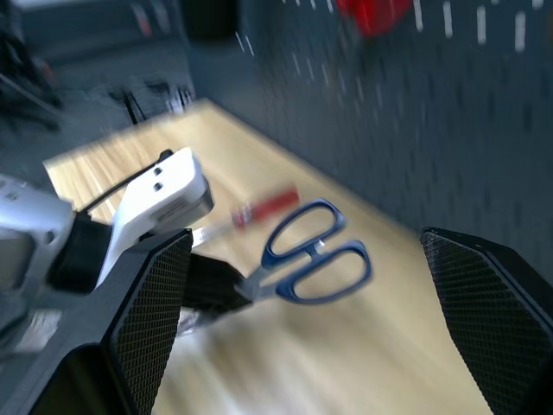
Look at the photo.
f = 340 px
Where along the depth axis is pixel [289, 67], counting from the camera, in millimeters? Approximately 400mm.
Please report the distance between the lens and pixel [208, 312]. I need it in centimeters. That's 24.8cm.
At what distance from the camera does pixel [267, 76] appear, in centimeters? The camera is 44.7cm from pixel [267, 76].
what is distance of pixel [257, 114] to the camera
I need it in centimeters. The camera is 51.5cm from pixel [257, 114].
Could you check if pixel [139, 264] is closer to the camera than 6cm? no
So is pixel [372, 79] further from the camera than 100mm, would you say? yes
